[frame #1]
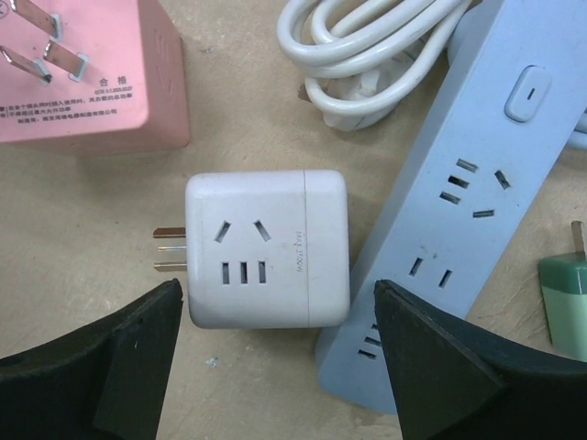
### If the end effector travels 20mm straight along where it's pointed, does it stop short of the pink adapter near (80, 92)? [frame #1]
yes

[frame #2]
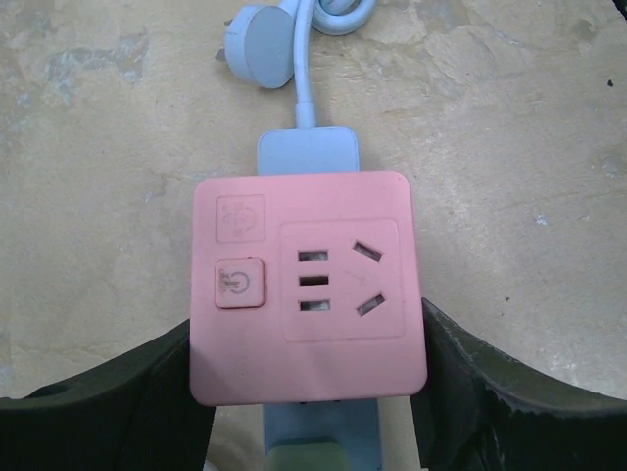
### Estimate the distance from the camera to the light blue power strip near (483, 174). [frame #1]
Estimated at 143mm.

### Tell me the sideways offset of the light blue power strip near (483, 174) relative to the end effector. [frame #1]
Around 74mm to the right.

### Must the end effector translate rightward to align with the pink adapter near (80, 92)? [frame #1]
no

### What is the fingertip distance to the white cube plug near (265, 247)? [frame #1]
approx 22mm

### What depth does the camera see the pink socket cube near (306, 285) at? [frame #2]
107mm.

